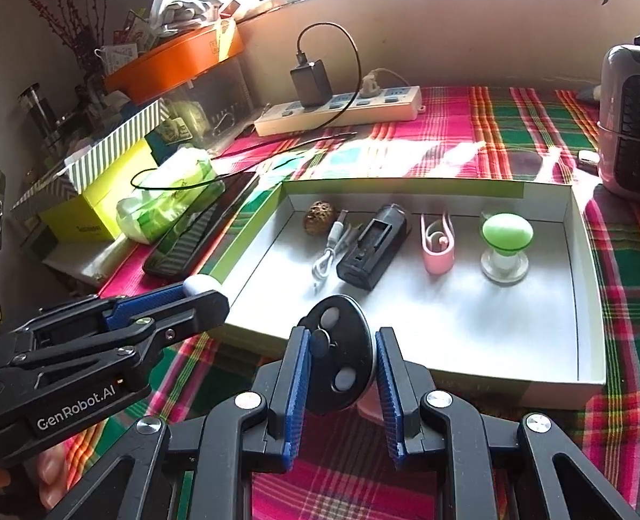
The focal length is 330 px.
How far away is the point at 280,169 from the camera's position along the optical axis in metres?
0.393

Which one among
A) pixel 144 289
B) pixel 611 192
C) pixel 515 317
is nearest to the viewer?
pixel 515 317

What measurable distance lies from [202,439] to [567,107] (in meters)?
0.512

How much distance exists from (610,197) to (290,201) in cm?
29.6

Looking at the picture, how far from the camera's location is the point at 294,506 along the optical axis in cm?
13.6

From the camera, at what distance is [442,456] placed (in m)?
0.063

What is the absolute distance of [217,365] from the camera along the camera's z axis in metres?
0.215

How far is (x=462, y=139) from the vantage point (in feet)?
1.070

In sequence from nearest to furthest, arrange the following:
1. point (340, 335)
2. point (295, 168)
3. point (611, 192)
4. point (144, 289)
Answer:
1. point (340, 335)
2. point (611, 192)
3. point (144, 289)
4. point (295, 168)

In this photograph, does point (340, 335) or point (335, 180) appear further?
point (335, 180)

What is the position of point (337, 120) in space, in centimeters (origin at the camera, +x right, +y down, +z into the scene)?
(2.3, -19.4, 43.1)

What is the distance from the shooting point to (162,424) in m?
0.069

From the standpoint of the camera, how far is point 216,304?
160mm

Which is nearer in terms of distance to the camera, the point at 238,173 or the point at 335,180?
the point at 335,180

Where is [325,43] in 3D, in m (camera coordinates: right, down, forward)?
(0.004, -0.394, 0.510)

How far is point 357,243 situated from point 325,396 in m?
0.128

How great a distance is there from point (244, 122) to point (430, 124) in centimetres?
37.0

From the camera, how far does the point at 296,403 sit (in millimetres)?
83

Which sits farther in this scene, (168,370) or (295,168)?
(295,168)

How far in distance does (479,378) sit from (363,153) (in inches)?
11.29

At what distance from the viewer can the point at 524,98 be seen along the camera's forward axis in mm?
368

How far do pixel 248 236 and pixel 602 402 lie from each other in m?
0.267

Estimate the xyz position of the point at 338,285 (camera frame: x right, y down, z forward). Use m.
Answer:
(0.013, 0.018, 0.231)
